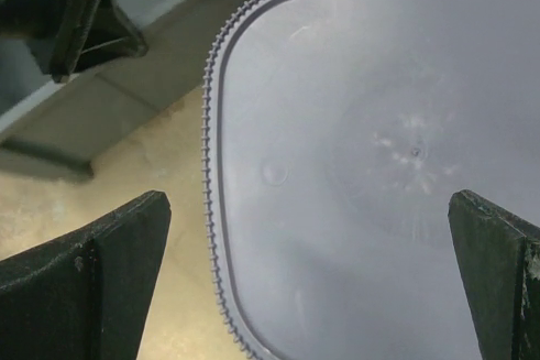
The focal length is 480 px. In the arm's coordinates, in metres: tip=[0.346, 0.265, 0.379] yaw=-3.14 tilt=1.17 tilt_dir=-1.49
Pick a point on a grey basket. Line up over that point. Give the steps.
Grey basket: pixel (36, 117)
Spot straight below the gripper: (336, 222)
Gap right in the image ≈ -0.293 m
Gap up in the image ≈ 0.117 m
Image right, in the arm's axes = (cos(yaw), sin(yaw)) = (cos(-3.14), sin(-3.14)) = (-1.000, -0.002)
Image up, in the arm's axes = (-sin(yaw), cos(yaw)) = (0.002, -1.000)
Move = gap right × image right + gap up × image up = -0.293 × (-1.000, -0.002) + 0.117 × (0.002, -1.000) = (0.293, -0.116) m
Goal = tip + move = (0.346, 0.265) + (0.293, -0.116) = (0.639, 0.149) m
Length of the move = √(0.293² + (-0.116)²) = 0.315 m
Already lined up (within 0.02 m)? 0.315 ≥ 0.02, so no
